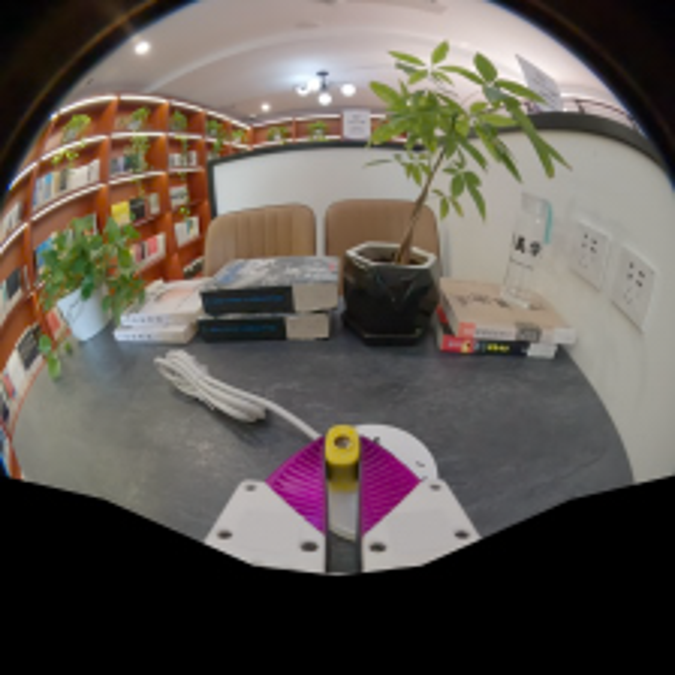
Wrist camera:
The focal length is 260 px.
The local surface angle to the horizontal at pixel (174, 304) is 1 deg.
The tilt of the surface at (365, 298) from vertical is 2 deg.
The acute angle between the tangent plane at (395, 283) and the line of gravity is 14 deg.
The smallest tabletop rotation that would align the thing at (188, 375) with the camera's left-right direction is 25 deg.
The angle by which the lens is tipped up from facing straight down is 56 deg.
